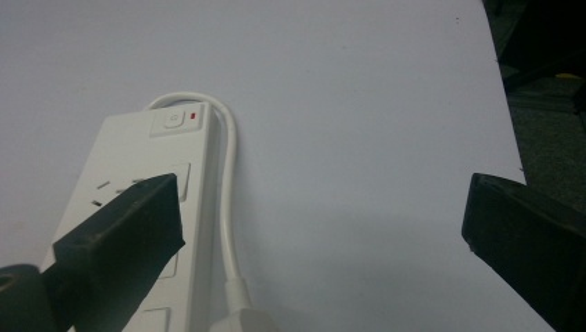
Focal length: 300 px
What size is the square power button located at 177,119 along its longest edge? Best guess, 4.0 centimetres.
What's the depth of the white power strip in this frame? Its depth is about 21.2 centimetres.
What depth does the camera see the square power button located at 177,119 at? It's about 22.1 centimetres away.
